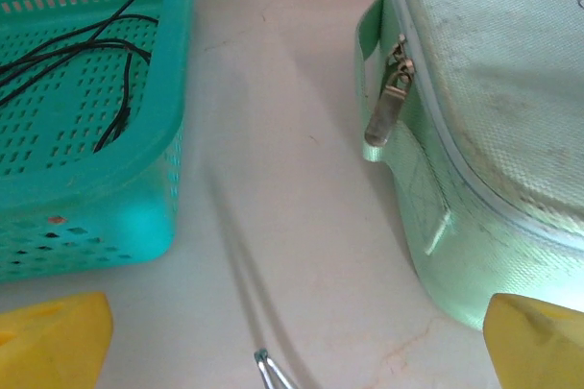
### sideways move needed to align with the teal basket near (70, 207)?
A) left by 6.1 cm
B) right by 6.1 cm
A

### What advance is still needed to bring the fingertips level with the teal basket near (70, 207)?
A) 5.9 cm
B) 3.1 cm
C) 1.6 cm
C

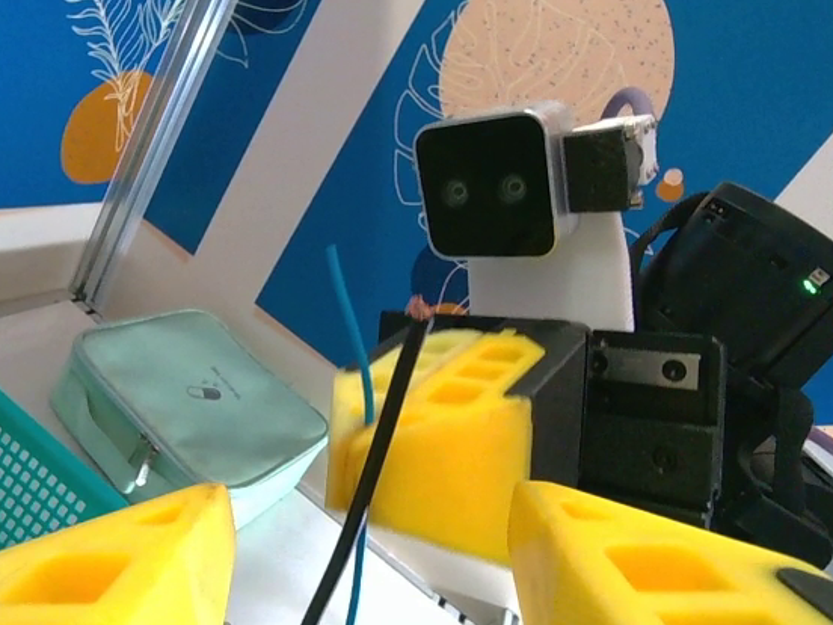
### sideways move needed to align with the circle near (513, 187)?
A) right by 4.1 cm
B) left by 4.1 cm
A

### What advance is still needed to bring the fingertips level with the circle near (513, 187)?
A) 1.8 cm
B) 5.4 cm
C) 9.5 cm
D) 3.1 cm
C

